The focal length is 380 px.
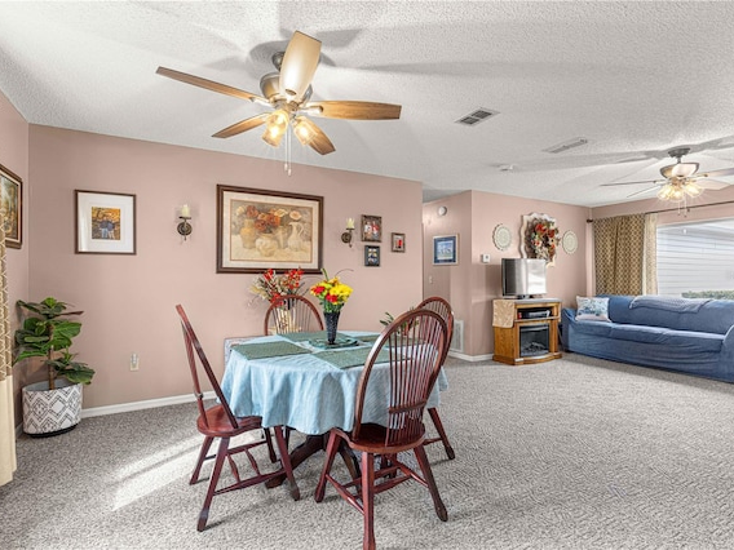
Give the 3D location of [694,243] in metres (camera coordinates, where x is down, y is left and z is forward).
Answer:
(-0.48, -4.91, 5.81)

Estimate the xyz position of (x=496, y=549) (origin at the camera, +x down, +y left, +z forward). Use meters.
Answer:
(1.19, -0.56, 1.66)

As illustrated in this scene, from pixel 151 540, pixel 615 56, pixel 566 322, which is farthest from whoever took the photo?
pixel 566 322

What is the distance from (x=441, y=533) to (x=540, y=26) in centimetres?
247

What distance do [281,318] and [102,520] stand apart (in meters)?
1.73

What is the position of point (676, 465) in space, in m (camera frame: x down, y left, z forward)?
(1.20, -1.94, 2.43)

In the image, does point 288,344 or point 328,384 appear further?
point 288,344

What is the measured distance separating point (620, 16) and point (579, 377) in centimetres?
392

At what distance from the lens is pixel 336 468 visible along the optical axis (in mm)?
2355

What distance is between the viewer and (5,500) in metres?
1.95

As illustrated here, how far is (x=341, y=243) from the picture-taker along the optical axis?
14.6 feet

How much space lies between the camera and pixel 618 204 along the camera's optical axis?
6.46 m

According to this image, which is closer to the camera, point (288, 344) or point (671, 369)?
point (288, 344)

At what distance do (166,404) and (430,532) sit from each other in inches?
109

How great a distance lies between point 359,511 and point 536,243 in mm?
5235

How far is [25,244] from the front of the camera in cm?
295

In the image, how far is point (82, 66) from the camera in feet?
7.23

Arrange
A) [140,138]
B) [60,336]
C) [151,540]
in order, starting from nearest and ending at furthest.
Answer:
[151,540] < [60,336] < [140,138]

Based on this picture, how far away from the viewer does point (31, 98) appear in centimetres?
258

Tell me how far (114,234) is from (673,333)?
21.0ft

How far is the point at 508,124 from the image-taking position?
10.3ft

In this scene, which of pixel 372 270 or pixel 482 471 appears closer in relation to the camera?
pixel 482 471

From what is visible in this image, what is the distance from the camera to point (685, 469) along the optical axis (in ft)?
7.80
